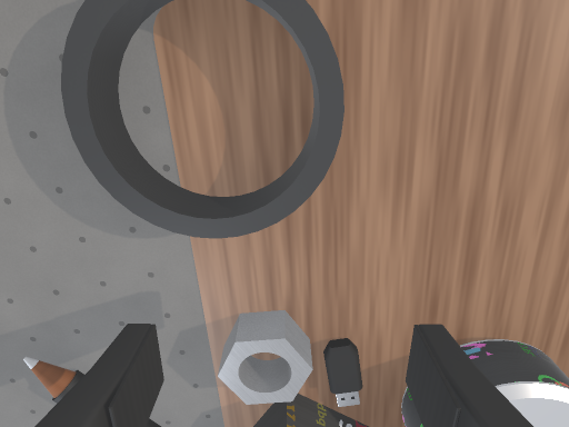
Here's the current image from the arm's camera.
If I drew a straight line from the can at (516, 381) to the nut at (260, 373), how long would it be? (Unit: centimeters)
12 centimeters

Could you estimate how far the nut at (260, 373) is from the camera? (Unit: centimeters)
18 centimeters

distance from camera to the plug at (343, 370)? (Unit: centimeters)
18 centimeters

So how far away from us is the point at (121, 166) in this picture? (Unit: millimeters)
131 millimeters

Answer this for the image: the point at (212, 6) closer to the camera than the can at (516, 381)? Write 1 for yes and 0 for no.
1

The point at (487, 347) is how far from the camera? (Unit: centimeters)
18 centimeters

